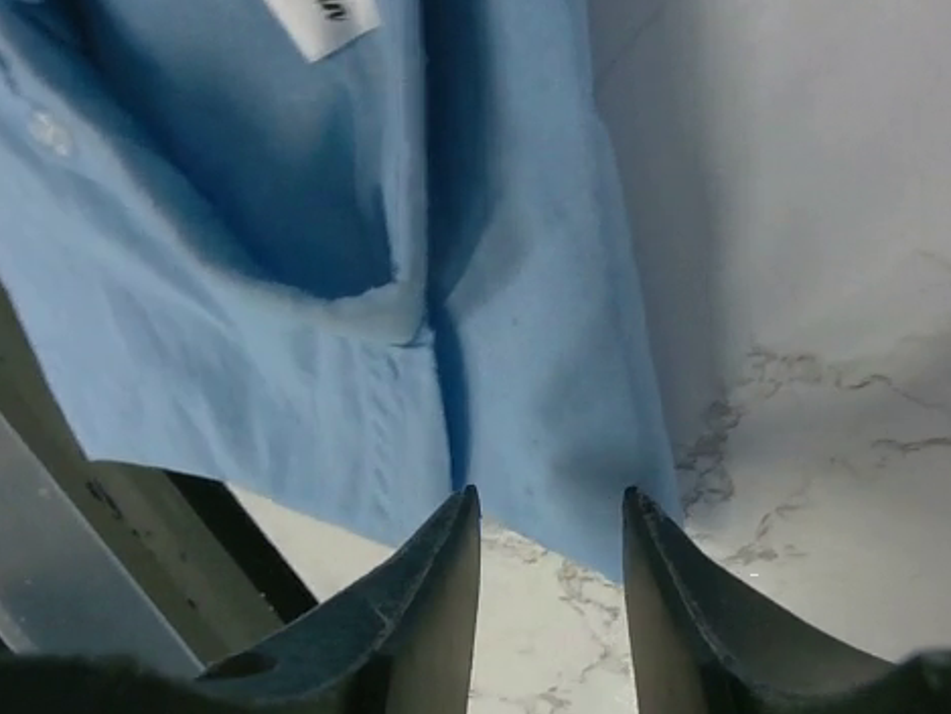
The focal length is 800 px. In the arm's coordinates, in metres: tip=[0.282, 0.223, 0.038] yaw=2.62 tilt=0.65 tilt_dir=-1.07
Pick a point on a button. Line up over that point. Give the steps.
Button: at (43, 126)
Spot straight below the gripper: (603, 461)
Gap right in the picture ≈ -0.144 m
Gap up in the picture ≈ 0.054 m
Picture right, in the arm's axes = (cos(yaw), sin(yaw)) = (cos(2.62), sin(2.62)) = (-0.867, 0.498)
Picture up, in the arm's axes = (-sin(yaw), cos(yaw)) = (-0.498, -0.867)
Move = gap right · picture right + gap up · picture up = -0.144 · (-0.867, 0.498) + 0.054 · (-0.498, -0.867) = (0.098, -0.119) m
New position = tip + move = (0.282, 0.223) + (0.098, -0.119) = (0.380, 0.104) m
Length of the move = √(0.098² + (-0.119)²) = 0.154 m
Lined up before moving (within 0.02 m)? 0.154 ≥ 0.02, so no
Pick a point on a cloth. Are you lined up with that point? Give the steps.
Cloth: at (335, 289)
Spot straight below the gripper: (603, 461)
Gap right in the picture ≈ -0.062 m
Gap up in the picture ≈ 0.027 m
Picture right, in the arm's axes = (cos(yaw), sin(yaw)) = (cos(2.62), sin(2.62)) = (-0.867, 0.498)
Picture up, in the arm's axes = (-sin(yaw), cos(yaw)) = (-0.498, -0.867)
Move = gap right · picture right + gap up · picture up = -0.062 · (-0.867, 0.498) + 0.027 · (-0.498, -0.867) = (0.040, -0.054) m
New position = tip + move = (0.282, 0.223) + (0.040, -0.054) = (0.322, 0.169) m
Length of the move = √(0.040² + (-0.054)²) = 0.067 m
Lined up (within 0.02 m)? 0.067 ≥ 0.02, so no
